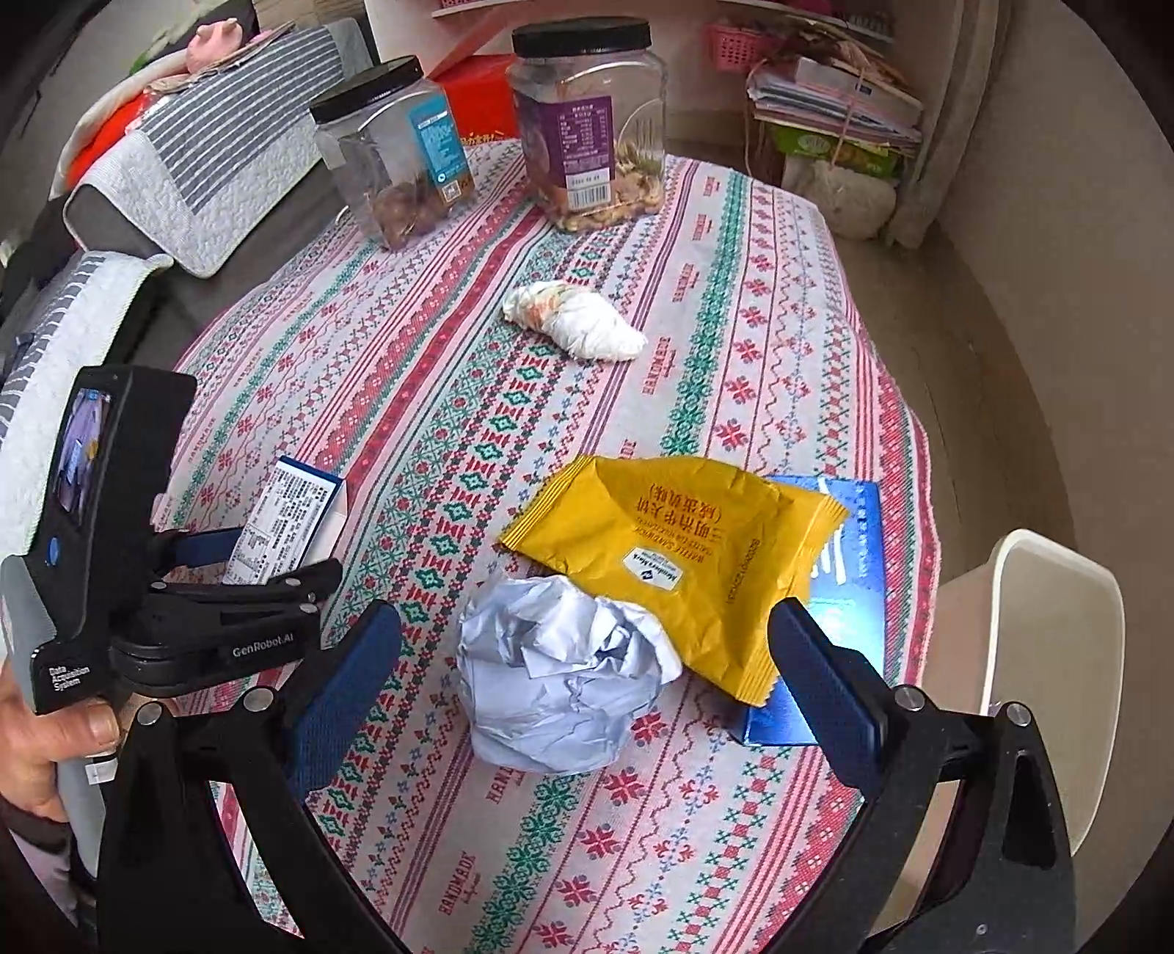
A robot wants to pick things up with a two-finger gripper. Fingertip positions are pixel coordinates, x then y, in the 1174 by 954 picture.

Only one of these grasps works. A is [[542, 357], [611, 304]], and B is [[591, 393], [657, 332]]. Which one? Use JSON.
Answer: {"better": "A", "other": "slips"}

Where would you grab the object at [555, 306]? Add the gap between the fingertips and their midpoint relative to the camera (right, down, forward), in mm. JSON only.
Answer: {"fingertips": [[529, 361], [614, 295]], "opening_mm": 72, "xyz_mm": [-8, -90, 258]}

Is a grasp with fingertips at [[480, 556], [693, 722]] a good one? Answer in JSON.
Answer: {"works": true}

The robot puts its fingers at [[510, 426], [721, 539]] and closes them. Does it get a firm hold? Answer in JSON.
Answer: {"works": false, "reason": "misses"}

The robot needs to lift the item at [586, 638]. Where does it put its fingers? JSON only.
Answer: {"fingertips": [[429, 656], [713, 669]]}

